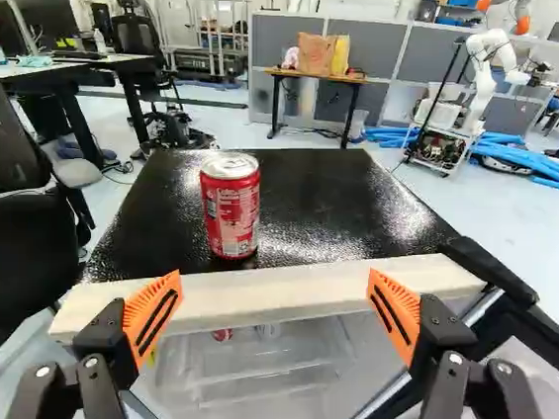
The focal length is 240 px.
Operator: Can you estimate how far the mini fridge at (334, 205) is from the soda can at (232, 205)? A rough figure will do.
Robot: 20 centimeters
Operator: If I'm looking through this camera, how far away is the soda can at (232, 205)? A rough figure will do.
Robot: 22 centimeters
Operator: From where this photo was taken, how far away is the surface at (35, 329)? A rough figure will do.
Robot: 90 centimeters
